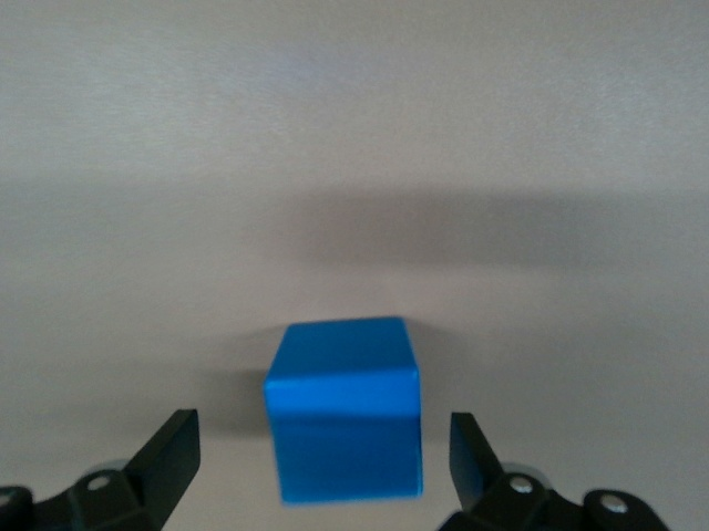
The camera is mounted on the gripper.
Can I get the width of the blue block? -> 4.9 cm
